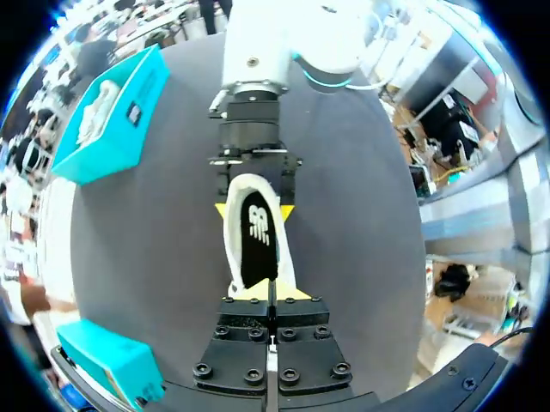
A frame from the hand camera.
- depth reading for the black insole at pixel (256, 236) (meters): 0.269
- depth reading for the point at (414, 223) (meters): 0.320
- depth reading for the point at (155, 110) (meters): 0.367
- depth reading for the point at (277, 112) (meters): 0.199
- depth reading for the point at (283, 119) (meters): 0.361
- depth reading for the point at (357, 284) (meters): 0.292
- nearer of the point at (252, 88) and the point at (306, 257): point at (252, 88)
